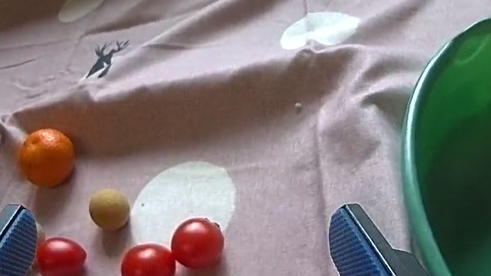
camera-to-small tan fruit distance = 9.8 inches
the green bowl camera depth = 5.5 inches
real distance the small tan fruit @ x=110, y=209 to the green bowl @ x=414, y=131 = 7.0 inches
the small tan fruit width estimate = 1.0 inches
